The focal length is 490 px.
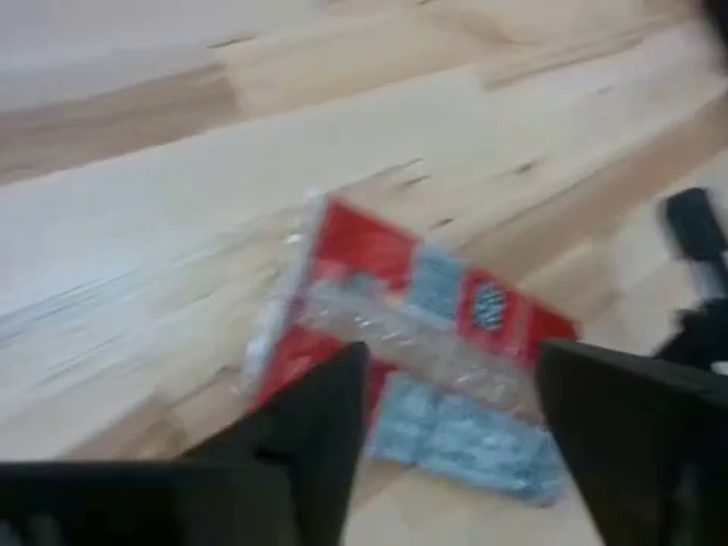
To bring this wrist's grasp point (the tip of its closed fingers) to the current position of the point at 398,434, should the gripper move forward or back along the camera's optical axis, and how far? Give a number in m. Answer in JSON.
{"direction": "forward", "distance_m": 0.119}

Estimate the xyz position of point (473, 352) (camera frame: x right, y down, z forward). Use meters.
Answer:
(0.060, 0.043, 0.262)

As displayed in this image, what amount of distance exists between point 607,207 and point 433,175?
155 millimetres

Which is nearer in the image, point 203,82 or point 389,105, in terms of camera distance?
point 203,82

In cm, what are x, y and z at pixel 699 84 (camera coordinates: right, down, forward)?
(33.1, -18.7, 45.6)

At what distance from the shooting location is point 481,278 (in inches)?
10.99

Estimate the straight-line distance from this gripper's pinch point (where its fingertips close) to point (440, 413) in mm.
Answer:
141

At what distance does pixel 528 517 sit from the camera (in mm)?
256

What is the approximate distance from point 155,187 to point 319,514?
17.7cm

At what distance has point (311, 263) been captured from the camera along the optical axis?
0.237 meters

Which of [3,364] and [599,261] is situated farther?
[599,261]

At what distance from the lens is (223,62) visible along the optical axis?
0.242 m

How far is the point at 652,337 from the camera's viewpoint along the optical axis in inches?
13.31

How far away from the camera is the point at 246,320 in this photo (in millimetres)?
218

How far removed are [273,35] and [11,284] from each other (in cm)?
16.6

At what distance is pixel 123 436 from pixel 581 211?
30.2cm

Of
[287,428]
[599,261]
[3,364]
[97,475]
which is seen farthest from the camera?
[599,261]

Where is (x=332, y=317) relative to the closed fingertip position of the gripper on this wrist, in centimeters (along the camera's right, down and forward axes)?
(-3.4, 0.1, 12.7)

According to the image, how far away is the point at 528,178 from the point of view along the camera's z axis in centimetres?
31.8

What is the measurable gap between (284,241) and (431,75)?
0.149 m

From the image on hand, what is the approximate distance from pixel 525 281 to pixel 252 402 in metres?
0.176

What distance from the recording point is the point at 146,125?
0.719ft

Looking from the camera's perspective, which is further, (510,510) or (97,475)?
(510,510)

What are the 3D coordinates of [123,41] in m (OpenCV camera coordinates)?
(-0.104, -0.101, 0.223)

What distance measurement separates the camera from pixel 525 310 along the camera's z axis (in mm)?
286

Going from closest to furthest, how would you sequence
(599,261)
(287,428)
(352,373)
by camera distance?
(287,428)
(352,373)
(599,261)

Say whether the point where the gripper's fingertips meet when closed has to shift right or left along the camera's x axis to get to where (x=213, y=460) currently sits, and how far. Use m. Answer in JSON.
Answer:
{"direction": "left", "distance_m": 0.038}
